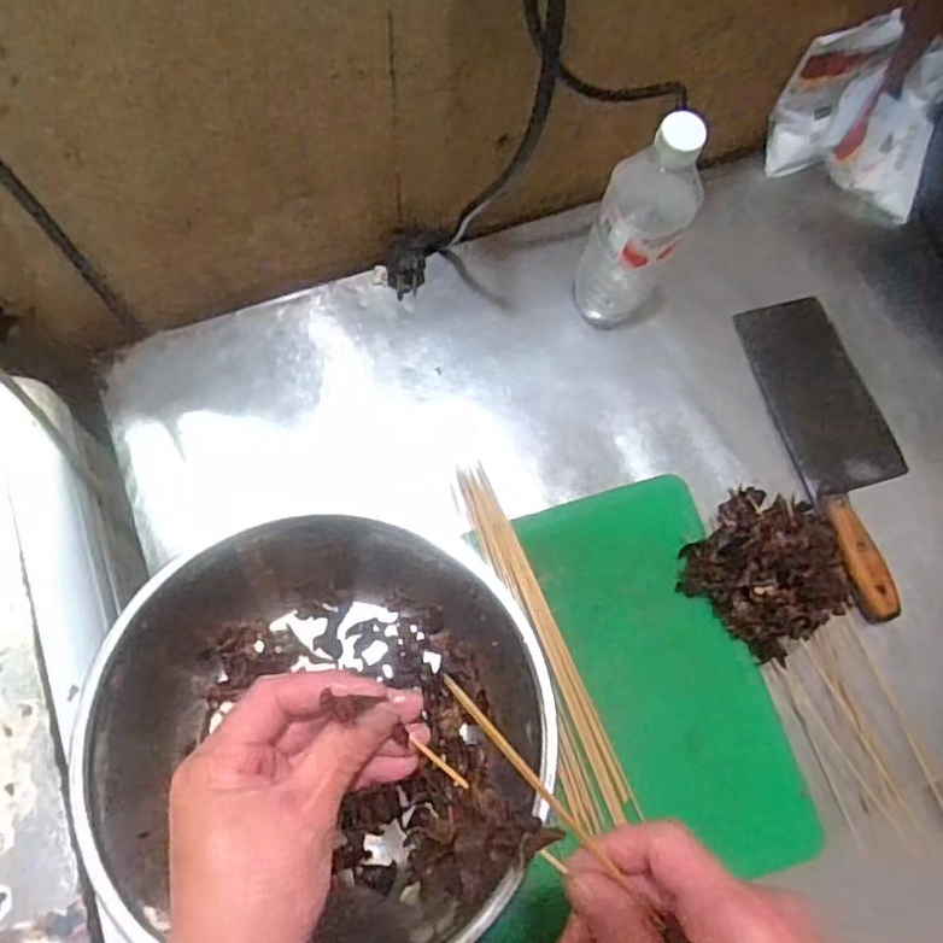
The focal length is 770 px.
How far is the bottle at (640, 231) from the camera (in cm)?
64.5
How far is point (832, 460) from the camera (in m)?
0.706
